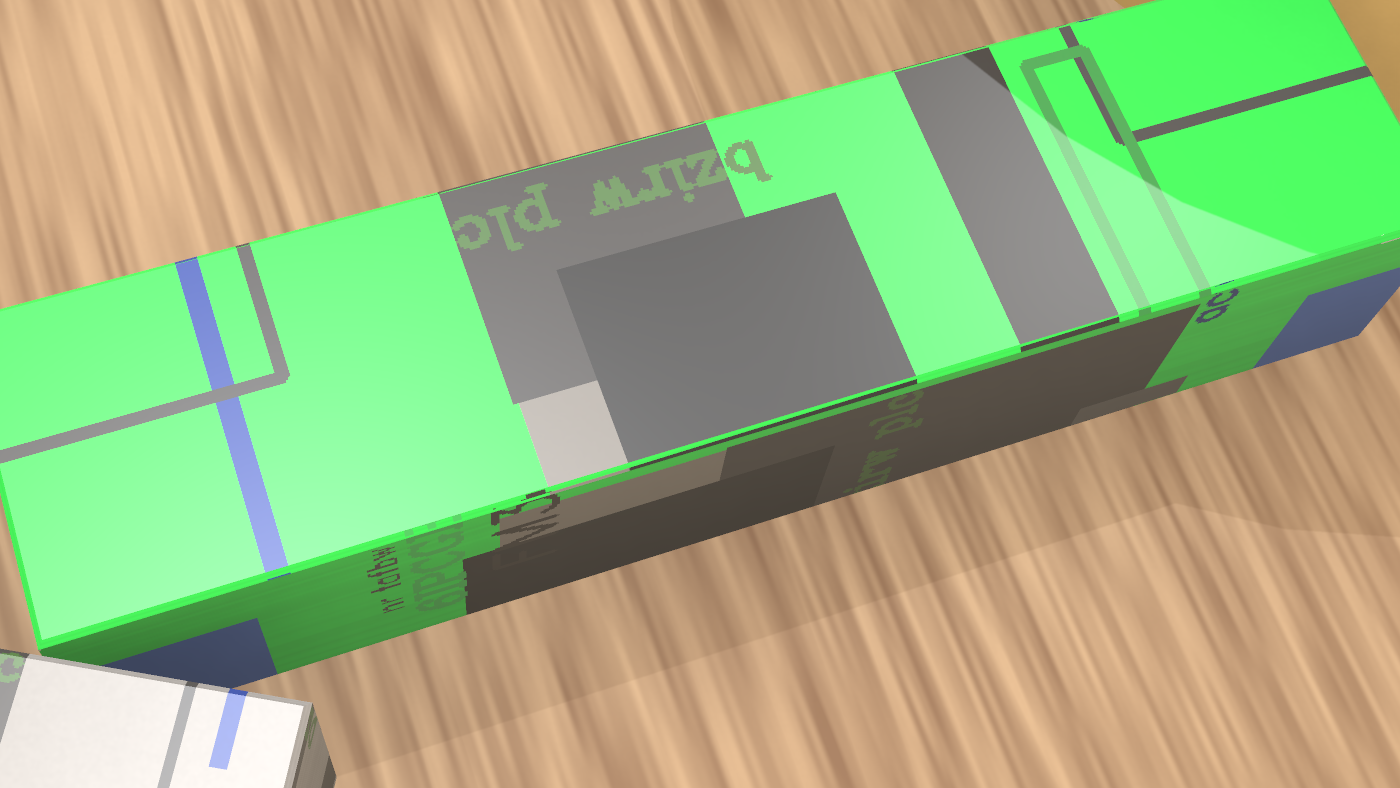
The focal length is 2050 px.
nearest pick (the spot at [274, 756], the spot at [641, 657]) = the spot at [274, 756]
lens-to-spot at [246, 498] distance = 25.4 cm
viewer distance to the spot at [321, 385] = 26.1 cm
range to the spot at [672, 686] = 28.7 cm
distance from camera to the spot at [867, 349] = 26.9 cm
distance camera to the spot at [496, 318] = 26.7 cm
